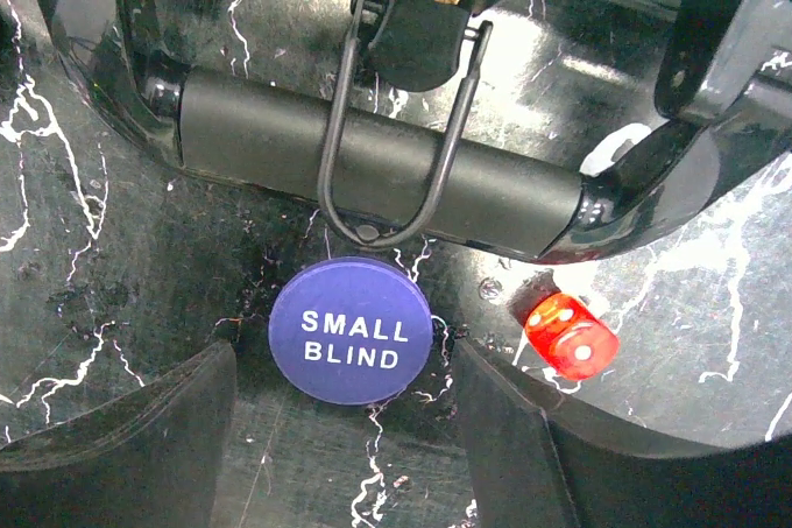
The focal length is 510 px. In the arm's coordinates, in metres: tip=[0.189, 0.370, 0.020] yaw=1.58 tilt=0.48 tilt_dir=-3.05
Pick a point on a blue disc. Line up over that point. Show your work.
Blue disc: pixel (348, 323)
Going straight down, the gripper lands at: (324, 344)
Gap right in the image ≈ 0.007 m
Gap up in the image ≈ 0.010 m
Image right, in the arm's axes = (cos(yaw), sin(yaw)) = (cos(1.58), sin(1.58)) = (-0.009, 1.000)
Image up, in the arm's axes = (-sin(yaw), cos(yaw)) = (-1.000, -0.009)
Move = gap right × image right + gap up × image up = 0.007 × (-0.009, 1.000) + 0.010 × (-1.000, -0.009) = (-0.010, 0.007) m
New position = tip + move = (0.189, 0.370) + (-0.010, 0.007) = (0.179, 0.377) m
Distance to move = √((-0.010)² + 0.007²) = 0.012 m
Lined up to begin with (within 0.02 m)? 0.012 < 0.02, so yes
